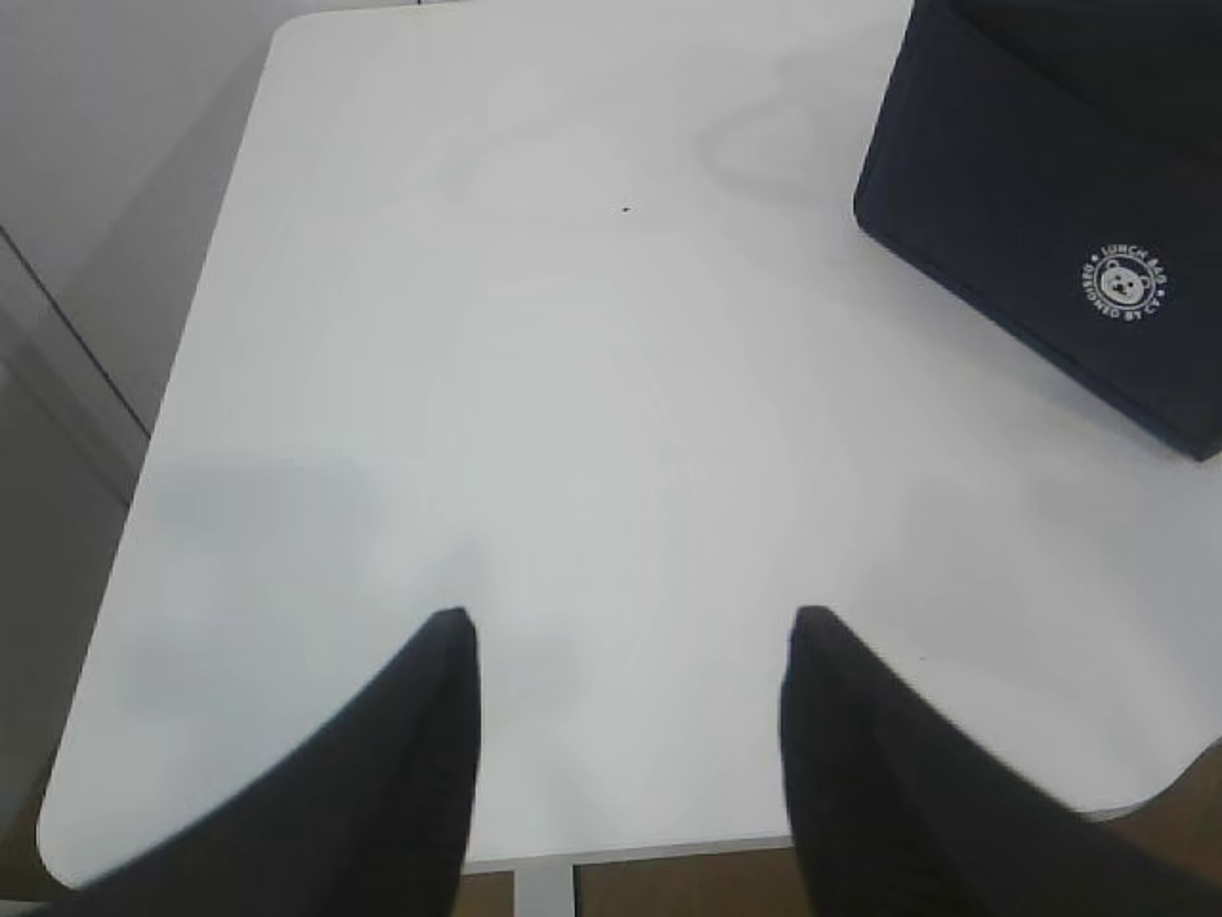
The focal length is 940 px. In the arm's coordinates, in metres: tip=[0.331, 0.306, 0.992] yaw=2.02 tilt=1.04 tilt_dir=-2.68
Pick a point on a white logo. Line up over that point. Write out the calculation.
White logo: pixel (1121, 277)
Spot straight below the gripper: below the picture
Offset right in the picture ~ 0.185 m
Offset up in the picture ~ 0.217 m
Picture right, in the arm's axes = (cos(yaw), sin(yaw)) = (cos(2.02), sin(2.02)) = (-0.434, 0.901)
Picture up, in the arm's axes = (-sin(yaw), cos(yaw)) = (-0.901, -0.434)
Move = offset right * picture right + offset up * picture up = 0.185 * (-0.434, 0.901) + 0.217 * (-0.901, -0.434) = (-0.276, 0.073) m
New position = tip + move = (0.331, 0.306) + (-0.276, 0.073) = (0.055, 0.379) m
Length of the move = sqrt((-0.276)**2 + 0.073**2) = 0.285 m
Lined up before the move (within 0.02 m)? 0.285 >= 0.02, so no
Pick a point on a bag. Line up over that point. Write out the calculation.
Bag: pixel (1041, 172)
Spot straight below the gripper: below the picture
Offset right in the picture ~ 0.157 m
Offset up in the picture ~ 0.253 m
Picture right, in the arm's axes = (cos(yaw), sin(yaw)) = (cos(2.02), sin(2.02)) = (-0.434, 0.901)
Picture up, in the arm's axes = (-sin(yaw), cos(yaw)) = (-0.901, -0.434)
Move = offset right * picture right + offset up * picture up = 0.157 * (-0.434, 0.901) + 0.253 * (-0.901, -0.434) = (-0.296, 0.032) m
New position = tip + move = (0.331, 0.306) + (-0.296, 0.032) = (0.035, 0.338) m
Length of the move = sqrt((-0.296)**2 + 0.032**2) = 0.298 m
Lined up before the move (within 0.02 m)? 0.298 >= 0.02, so no
